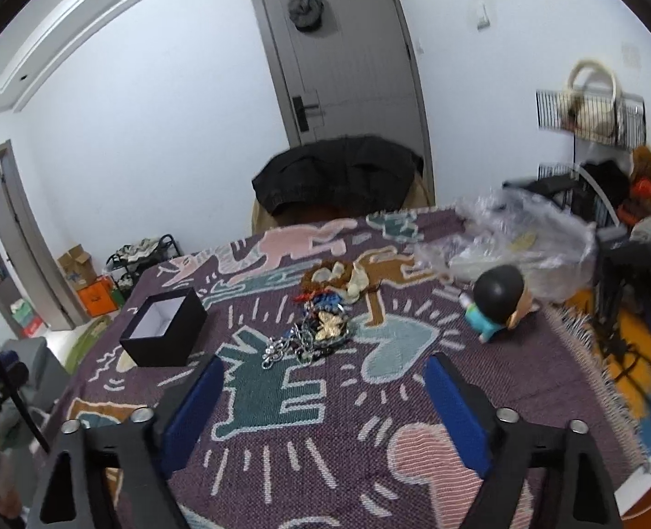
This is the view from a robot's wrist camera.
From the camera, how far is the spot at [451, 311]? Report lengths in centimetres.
It's 33.5 centimetres away.
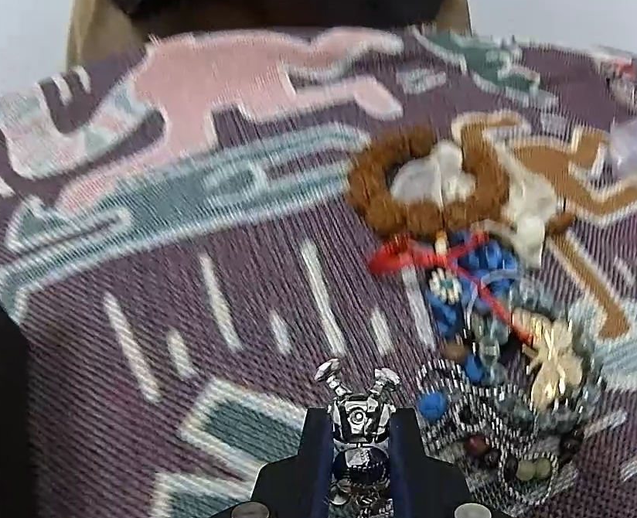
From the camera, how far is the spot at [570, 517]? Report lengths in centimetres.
It's 14.0 centimetres away.
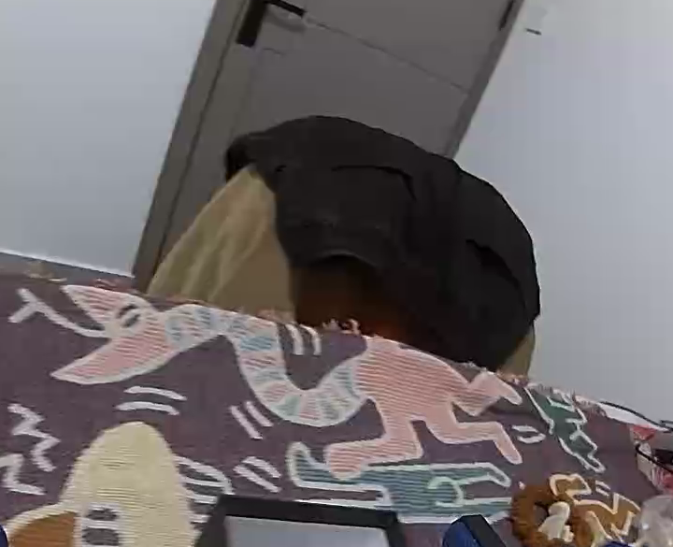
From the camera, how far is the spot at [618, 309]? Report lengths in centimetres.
It's 121.5 centimetres away.
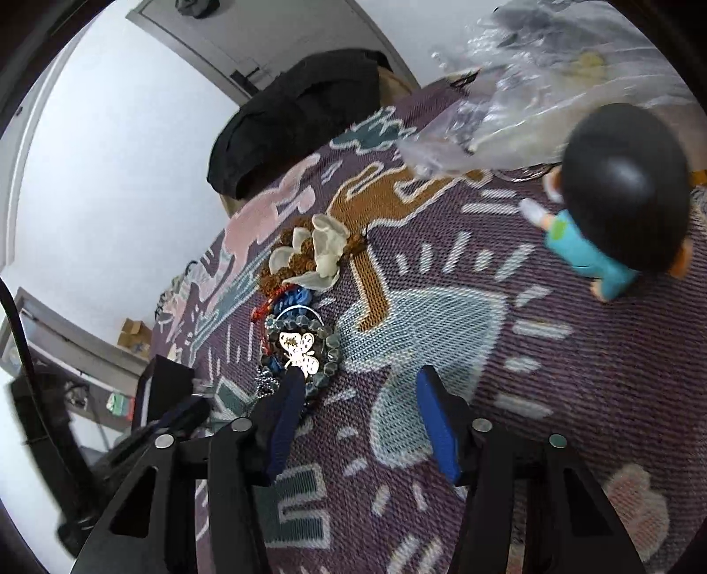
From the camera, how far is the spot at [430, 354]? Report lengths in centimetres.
It's 14.2 centimetres away.
